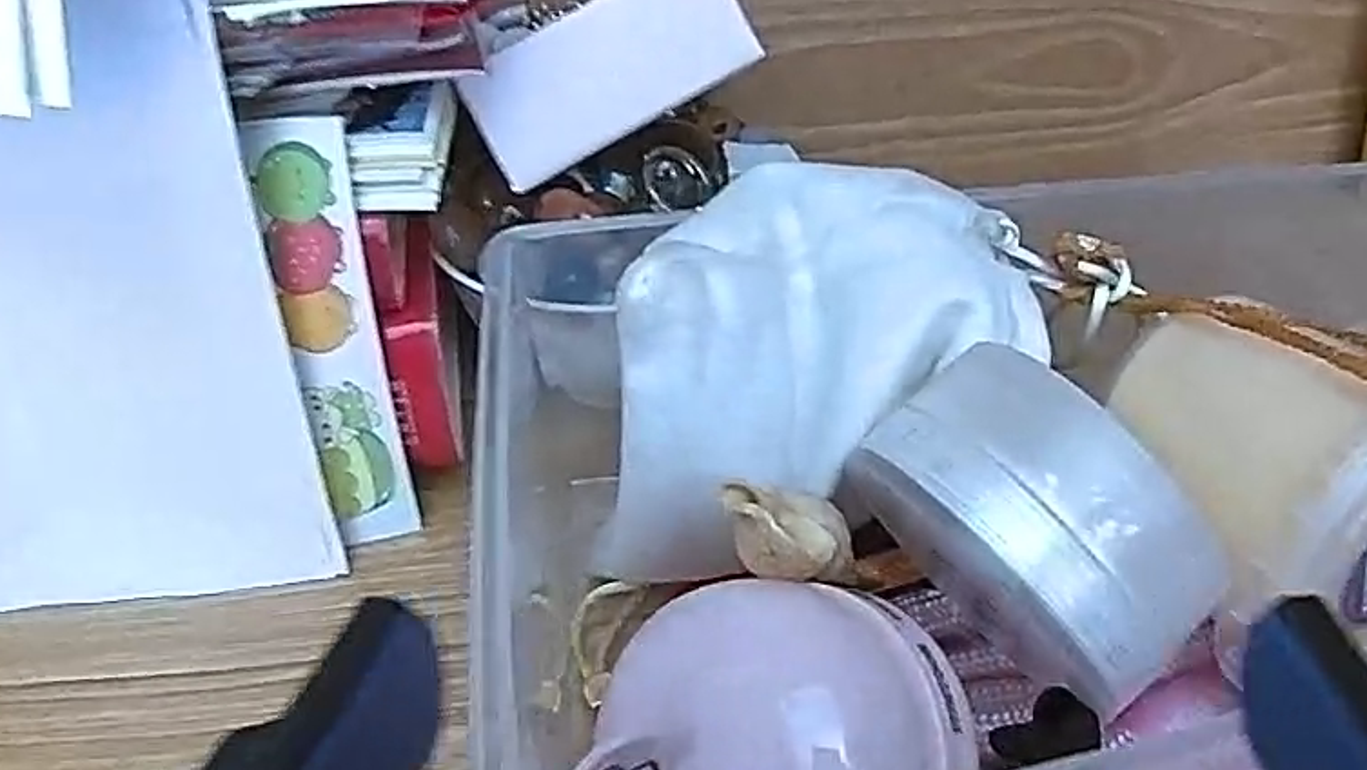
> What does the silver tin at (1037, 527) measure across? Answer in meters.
0.037 meters
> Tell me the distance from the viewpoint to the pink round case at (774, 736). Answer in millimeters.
150 millimeters
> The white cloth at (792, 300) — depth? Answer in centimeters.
18.9 centimeters
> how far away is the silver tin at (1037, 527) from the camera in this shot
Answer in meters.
0.159 meters
